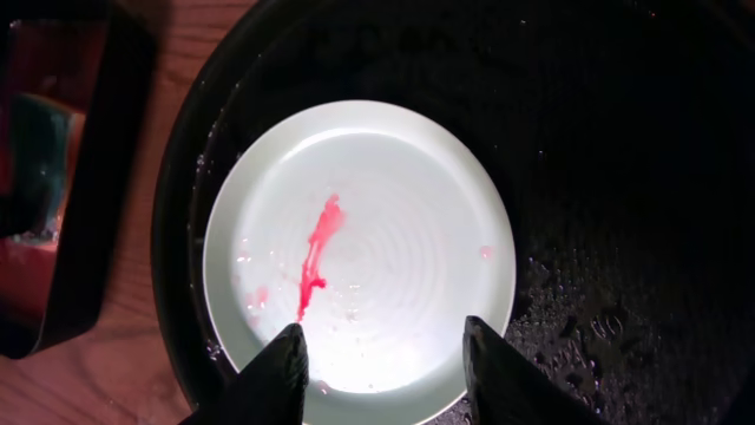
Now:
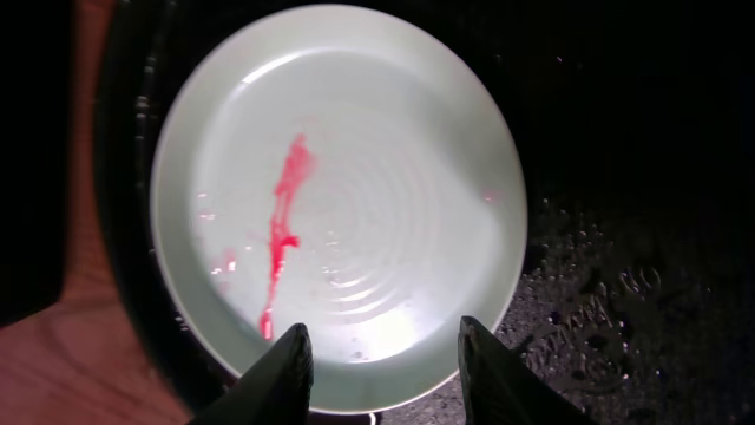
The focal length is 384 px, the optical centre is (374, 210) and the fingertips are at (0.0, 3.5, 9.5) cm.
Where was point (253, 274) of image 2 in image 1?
[282, 310]
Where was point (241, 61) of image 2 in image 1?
[292, 135]
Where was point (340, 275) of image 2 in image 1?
[359, 314]
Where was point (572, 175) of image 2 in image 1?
[552, 240]
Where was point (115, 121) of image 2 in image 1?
[178, 173]
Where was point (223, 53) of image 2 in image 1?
[278, 128]
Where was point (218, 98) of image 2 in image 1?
[269, 162]
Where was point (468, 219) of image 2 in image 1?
[468, 271]
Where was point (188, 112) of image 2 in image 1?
[243, 170]
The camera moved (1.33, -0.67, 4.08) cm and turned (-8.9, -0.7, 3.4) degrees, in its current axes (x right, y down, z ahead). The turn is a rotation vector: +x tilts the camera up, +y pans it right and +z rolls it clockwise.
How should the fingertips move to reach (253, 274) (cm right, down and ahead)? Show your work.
Match in image 1: (282, 310)
Lens distortion: small
Without the rotation = (282, 310) rotated by (8.9, 0.7, -3.4) degrees = (294, 253)
Shift in x = 294 − 253 = 41 px
Pixels from centre = 294 − 374 = -80 px
Depth = (focal length × move right − pixels from centre × move ahead) / shift = (384 × 1.33 − (-80) × 4.08) / 41 = (510.72 − (-326.4)) / 41 = 837.12 / 41 = 20.4 cm
Right of the camera = (x − centre x) × depth / focal length = (253 − 374) × 20.4 / 384 = -6.4 cm
Down from the camera = (y − centre y) × depth / focal length = (274 − 210) × 20.4 / 384 = 3.4 cm
From the fingertips = (right, down, depth) − fingertips = (-6.4, 3.4, 20.4) − (0.0, 3.5, 9.5) = (-6.4, -0.1, 10.9) cm
Would the fingertips close on that exact spot? no
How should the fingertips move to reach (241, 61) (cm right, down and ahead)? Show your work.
Match in image 1: (292, 135)
Lens distortion: small
Without the rotation = (292, 135) rotated by (8.9, 0.7, -3.4) degrees = (287, 76)
Shift in x = 287 − 241 = 46 px
Pixels from centre = 287 − 374 = -87 px
Depth = (focal length × move right − pixels from centre × move ahead) / shift = (384 × 1.33 − (-87) × 4.08) / 46 = (510.72 − (-354.96)) / 46 = 865.68 / 46 = 18.8 cm
Right of the camera = (x − centre x) × depth / focal length = (241 − 374) × 18.8 / 384 = -6.5 cm
Down from the camera = (y − centre y) × depth / focal length = (61 − 210) × 18.8 / 384 = -7.3 cm
From the fingertips = (right, down, depth) − fingertips = (-6.5, -7.3, 18.8) − (0.0, 3.5, 9.5) = (-6.5, -10.8, 9.3) cm
Would the fingertips close on that exact spot? no
